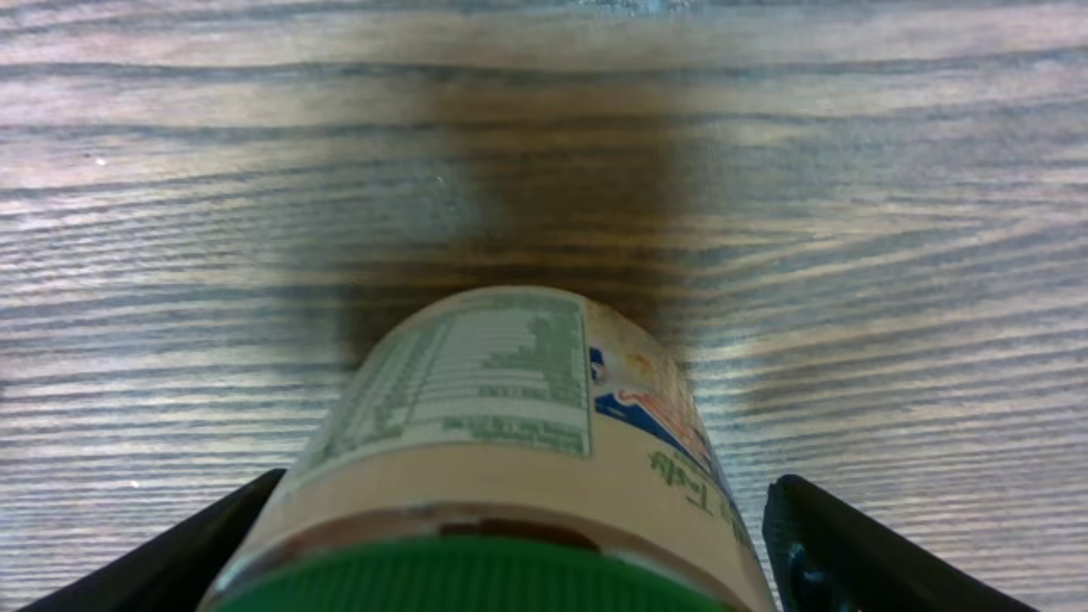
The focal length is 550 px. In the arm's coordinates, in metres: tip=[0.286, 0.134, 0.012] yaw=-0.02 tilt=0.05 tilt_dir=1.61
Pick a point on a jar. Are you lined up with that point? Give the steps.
Jar: at (509, 424)
Spot straight below the gripper: (539, 435)
Error right in the image: about -0.004 m
Error up in the image: about 0.031 m
Image right, in the arm's axes = (cos(yaw), sin(yaw)) = (cos(-0.02), sin(-0.02)) = (1.000, -0.020)
Image up, in the arm's axes = (-sin(yaw), cos(yaw)) = (0.020, 1.000)
Move = error right * image right + error up * image up = -0.004 * (1.000, -0.020) + 0.031 * (0.020, 1.000) = (-0.003, 0.031) m
New position = tip + move = (0.286, 0.134) + (-0.003, 0.031) = (0.283, 0.165) m
Distance to move = sqrt((-0.003)^2 + 0.031^2) = 0.031 m
Lined up (within 0.02 m)? 0.031 >= 0.02, so no
